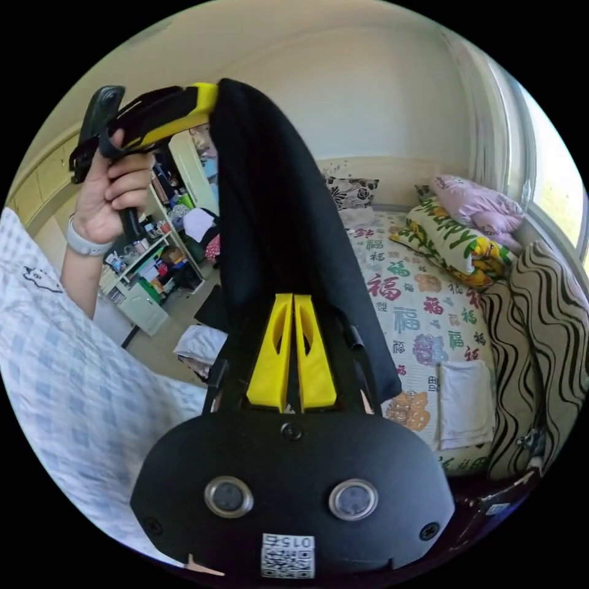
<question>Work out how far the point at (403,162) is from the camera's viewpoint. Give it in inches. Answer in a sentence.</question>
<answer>The point at (403,162) sits 42.7 inches from the camera.</answer>
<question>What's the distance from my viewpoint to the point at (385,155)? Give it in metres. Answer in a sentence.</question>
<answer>From the lens, the point at (385,155) is about 1.132 metres away.</answer>
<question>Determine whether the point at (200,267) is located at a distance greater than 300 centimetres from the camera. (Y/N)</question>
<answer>N.</answer>
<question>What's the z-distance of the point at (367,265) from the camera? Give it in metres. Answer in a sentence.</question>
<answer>The distance between the lens and the point at (367,265) is 0.941 metres.</answer>
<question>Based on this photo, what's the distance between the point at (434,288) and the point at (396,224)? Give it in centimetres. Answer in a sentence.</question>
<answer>The Euclidean distance from the point at (434,288) to the point at (396,224) measures 74.1 centimetres.</answer>
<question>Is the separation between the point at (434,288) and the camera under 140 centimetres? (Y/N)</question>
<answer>Y.</answer>
